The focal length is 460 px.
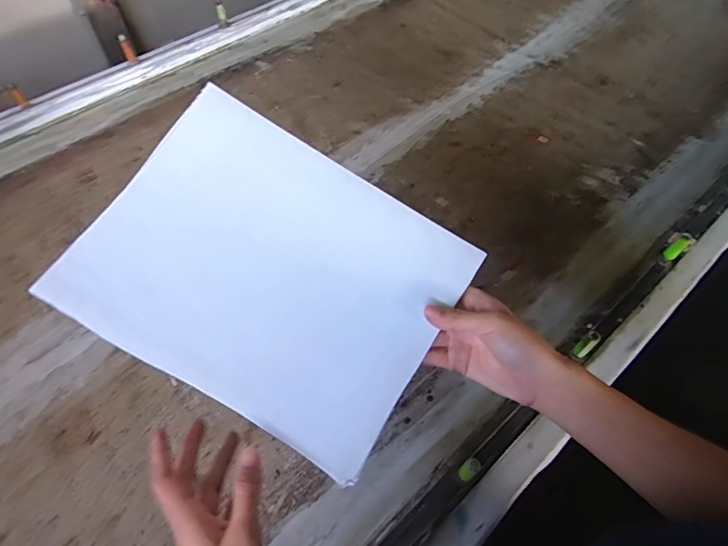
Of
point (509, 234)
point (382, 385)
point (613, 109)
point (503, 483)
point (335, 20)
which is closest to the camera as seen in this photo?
point (382, 385)

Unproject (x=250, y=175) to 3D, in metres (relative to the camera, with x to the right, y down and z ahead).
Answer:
(-0.095, -0.082, 0.386)

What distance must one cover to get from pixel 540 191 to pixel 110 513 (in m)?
0.67

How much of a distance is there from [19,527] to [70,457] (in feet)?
0.23

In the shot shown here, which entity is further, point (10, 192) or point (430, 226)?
point (10, 192)

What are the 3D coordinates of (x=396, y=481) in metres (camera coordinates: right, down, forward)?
(0.034, 0.217, 0.479)

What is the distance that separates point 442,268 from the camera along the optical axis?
0.38 meters

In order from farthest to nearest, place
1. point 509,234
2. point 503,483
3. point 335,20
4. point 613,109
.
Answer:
point 335,20 → point 613,109 → point 509,234 → point 503,483

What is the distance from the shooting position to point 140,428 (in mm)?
506

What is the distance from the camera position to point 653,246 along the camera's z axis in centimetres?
63.4

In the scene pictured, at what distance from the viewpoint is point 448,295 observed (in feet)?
1.24

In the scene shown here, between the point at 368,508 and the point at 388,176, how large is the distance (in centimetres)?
46.8

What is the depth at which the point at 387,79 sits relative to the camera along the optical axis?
0.84 m

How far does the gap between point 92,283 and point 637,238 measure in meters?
0.66

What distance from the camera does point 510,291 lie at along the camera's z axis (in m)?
0.59

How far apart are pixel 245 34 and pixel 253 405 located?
811 mm

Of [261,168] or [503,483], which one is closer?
[261,168]

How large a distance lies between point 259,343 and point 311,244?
0.297ft

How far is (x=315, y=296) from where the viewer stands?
1.225 feet

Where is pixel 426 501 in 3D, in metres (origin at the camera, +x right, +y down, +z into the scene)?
(0.059, 0.215, 0.436)

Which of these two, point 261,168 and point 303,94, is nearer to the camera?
point 261,168

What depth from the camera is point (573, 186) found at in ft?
2.28

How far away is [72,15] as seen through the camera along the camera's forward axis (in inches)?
40.53
